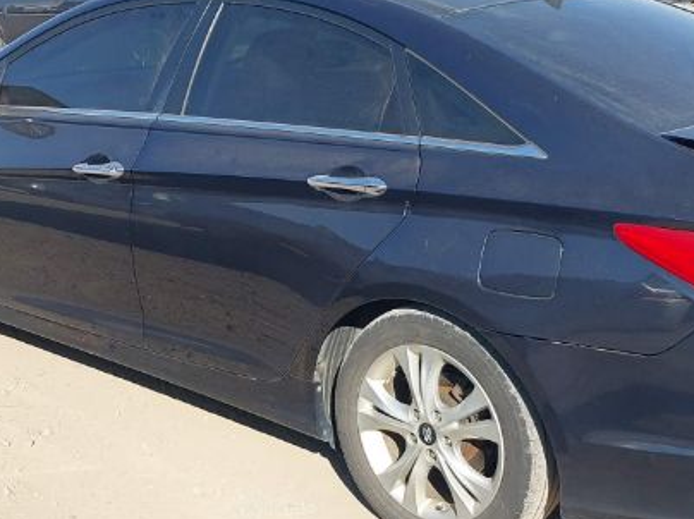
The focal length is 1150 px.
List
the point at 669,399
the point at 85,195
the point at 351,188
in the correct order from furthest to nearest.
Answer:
the point at 85,195, the point at 351,188, the point at 669,399

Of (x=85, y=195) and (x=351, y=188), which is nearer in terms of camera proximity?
(x=351, y=188)

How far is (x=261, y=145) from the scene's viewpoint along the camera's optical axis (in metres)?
3.67

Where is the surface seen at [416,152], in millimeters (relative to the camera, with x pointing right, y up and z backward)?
(199, 307, -3288)

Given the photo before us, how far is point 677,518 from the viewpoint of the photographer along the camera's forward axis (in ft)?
9.57

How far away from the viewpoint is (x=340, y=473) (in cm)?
394

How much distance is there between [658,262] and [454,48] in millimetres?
952

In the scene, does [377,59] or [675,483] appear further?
[377,59]

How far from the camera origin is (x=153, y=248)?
156 inches

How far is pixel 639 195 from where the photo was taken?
9.39ft

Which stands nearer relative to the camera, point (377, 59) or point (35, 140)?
point (377, 59)

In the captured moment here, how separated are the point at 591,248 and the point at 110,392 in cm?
243

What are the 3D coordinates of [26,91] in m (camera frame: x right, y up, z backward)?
(-1.29, 0.67, -4.65)

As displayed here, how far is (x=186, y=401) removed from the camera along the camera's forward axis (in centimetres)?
454

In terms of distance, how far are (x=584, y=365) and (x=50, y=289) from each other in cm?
236

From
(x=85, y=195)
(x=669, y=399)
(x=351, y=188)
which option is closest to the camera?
(x=669, y=399)

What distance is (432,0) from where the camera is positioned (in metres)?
3.69

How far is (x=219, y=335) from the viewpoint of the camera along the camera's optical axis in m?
3.83

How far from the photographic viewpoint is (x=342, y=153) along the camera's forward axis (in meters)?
3.45

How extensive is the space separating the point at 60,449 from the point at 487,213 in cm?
196

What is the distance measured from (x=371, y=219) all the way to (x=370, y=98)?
0.41 metres

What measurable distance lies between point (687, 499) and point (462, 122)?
1.18 metres

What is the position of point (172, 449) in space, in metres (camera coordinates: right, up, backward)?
(-0.63, -0.68, -4.13)
